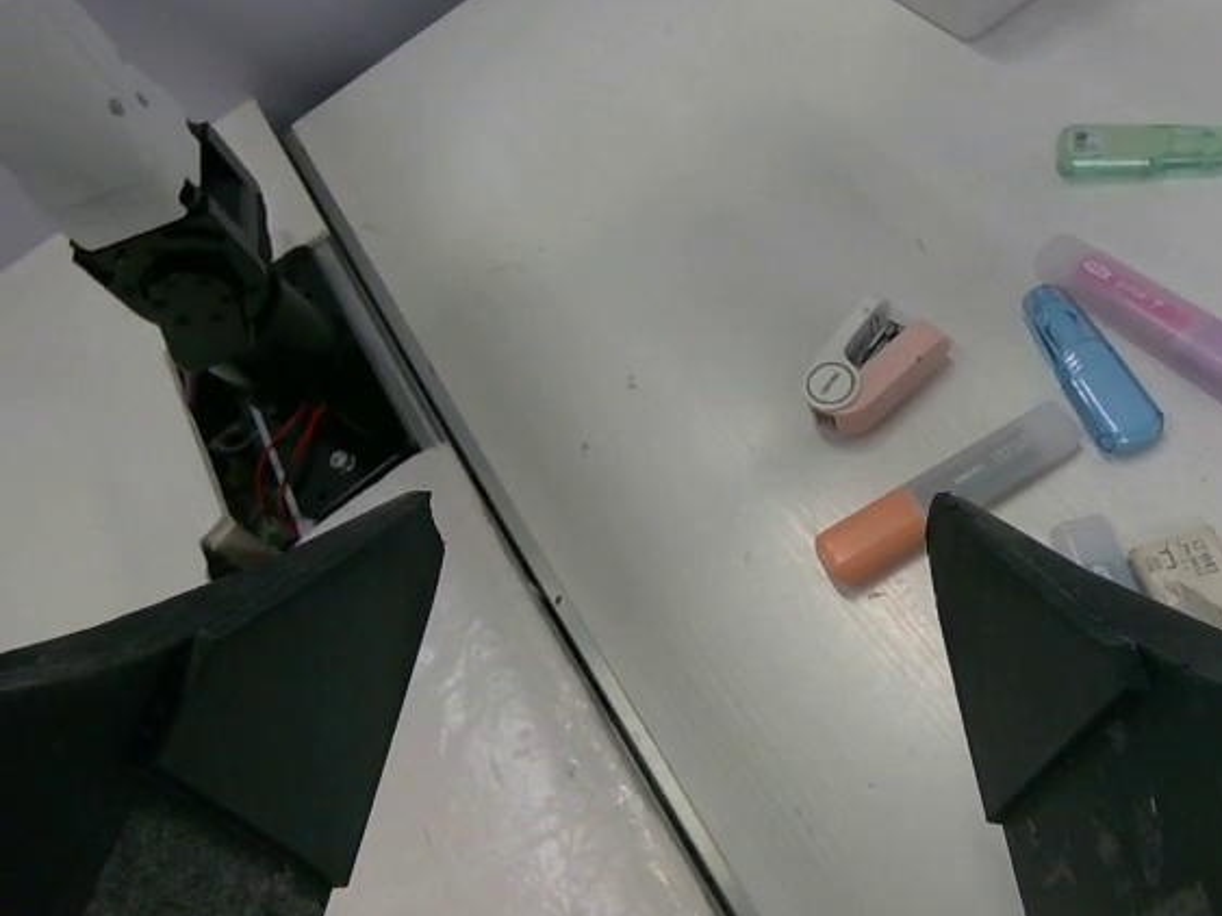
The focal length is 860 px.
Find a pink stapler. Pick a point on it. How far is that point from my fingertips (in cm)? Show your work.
Where the fingertips would meet: pixel (679, 516), depth ≈ 14.9 cm
Pink stapler: pixel (880, 357), depth ≈ 37.3 cm
Forward = object depth − fingertip depth = 37.3 − 14.9 = 22.4 cm
Right of the fingertips ≈ 7.9 cm
Down from the fingertips ≈ -4.1 cm
Distance = √(forward² + right² + down²) = √(22.4² + 7.9² + (-4.1)²) = 24.1 cm
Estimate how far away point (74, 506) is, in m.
0.507
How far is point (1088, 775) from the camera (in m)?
0.086
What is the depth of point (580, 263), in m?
0.485
